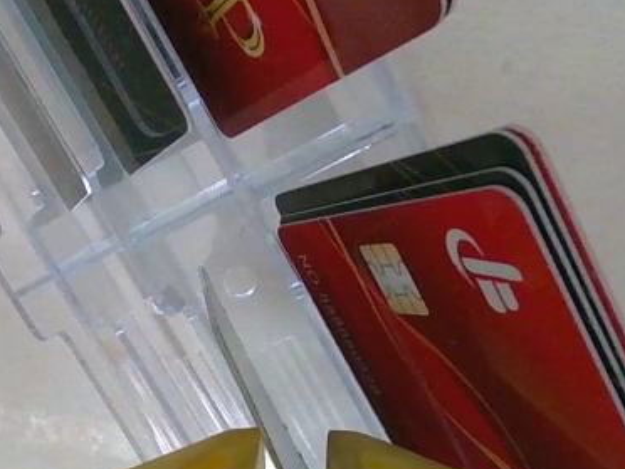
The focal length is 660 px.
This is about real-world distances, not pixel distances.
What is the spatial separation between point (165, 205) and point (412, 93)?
0.072 metres

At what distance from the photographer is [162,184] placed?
0.581 ft

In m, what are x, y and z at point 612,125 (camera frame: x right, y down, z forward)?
(0.077, -0.028, 0.171)

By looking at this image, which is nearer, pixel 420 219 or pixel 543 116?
pixel 420 219

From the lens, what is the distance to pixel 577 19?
0.166m

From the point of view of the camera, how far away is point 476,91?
17.0cm

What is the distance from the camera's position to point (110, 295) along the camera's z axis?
0.185m

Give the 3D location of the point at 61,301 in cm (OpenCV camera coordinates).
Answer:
(-7.2, 1.9, 18.6)

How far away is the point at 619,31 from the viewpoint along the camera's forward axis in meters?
0.166

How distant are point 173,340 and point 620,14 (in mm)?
146

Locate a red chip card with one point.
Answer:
[493,343]

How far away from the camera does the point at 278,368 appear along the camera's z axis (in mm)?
188

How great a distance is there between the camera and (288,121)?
173mm

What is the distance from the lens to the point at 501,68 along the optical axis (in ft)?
0.554

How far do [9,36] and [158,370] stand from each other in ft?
0.327

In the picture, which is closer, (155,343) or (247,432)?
(247,432)

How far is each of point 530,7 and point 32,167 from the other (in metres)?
0.137
